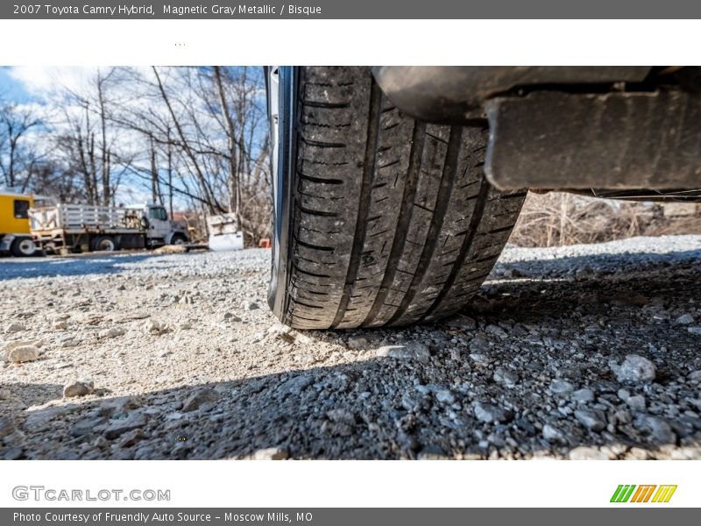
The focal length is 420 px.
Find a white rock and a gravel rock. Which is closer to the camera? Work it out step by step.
White rock: at (406, 351), depth ~ 46.7 cm
Gravel rock: at (634, 369), depth ~ 37.8 cm
Depths: 37.8 < 46.7
Closer to the camera: gravel rock
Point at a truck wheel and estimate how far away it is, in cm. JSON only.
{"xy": [374, 207], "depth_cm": 40.8}
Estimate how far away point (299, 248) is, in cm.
43.6
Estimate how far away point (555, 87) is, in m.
0.245
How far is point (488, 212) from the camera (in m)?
0.433
